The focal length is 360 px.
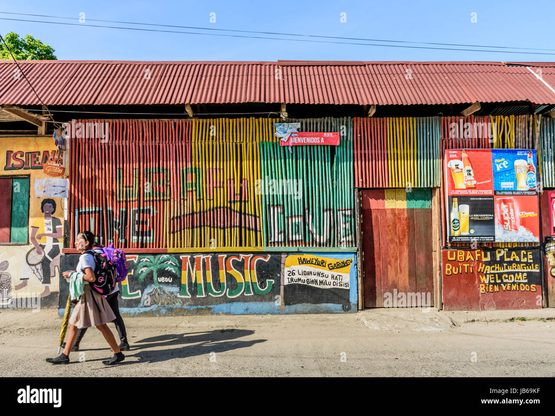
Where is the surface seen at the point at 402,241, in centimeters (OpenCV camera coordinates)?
(259, 70, 746)

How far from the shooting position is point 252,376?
439 cm

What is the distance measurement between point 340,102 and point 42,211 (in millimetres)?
6531

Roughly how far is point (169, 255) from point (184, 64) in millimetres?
4467

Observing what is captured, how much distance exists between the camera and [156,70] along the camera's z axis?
8149mm

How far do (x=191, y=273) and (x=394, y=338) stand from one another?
3.92m

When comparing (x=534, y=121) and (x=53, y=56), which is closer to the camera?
(x=534, y=121)

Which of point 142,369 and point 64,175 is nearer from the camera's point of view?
point 142,369

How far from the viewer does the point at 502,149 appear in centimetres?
735

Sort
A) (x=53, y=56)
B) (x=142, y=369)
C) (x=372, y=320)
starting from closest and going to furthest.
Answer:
(x=142, y=369), (x=372, y=320), (x=53, y=56)

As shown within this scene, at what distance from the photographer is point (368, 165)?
292 inches

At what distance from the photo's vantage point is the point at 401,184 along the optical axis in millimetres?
7387

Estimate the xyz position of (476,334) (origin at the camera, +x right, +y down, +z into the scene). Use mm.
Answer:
(3311, 2112, 5998)

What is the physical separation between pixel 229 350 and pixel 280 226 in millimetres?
2766

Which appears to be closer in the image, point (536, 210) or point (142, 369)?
point (142, 369)

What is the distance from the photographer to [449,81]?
7681 mm

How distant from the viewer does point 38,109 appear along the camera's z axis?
6.93 m

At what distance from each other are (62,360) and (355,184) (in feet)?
18.8

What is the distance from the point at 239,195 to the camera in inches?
291

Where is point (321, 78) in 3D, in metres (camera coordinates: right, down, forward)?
(0.97, -2.83, 7.88)

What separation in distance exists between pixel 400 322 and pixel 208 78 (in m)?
6.28

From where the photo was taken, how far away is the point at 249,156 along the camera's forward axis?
743 centimetres

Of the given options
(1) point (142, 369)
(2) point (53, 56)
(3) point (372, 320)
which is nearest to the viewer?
(1) point (142, 369)
